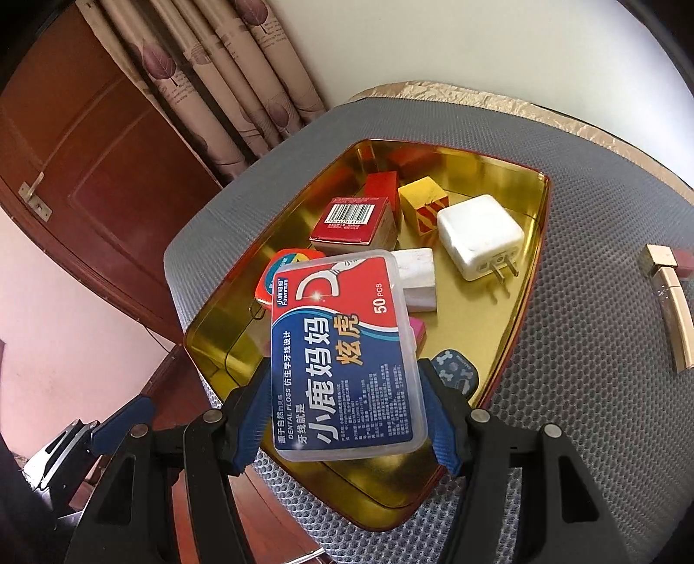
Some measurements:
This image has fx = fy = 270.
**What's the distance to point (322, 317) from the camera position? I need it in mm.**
107 millimeters

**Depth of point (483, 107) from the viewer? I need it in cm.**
30.1 centimeters

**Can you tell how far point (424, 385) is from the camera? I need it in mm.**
94 millimeters

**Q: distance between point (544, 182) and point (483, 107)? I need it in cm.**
26.8 centimeters

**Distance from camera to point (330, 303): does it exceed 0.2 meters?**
no

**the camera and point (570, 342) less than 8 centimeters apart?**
no

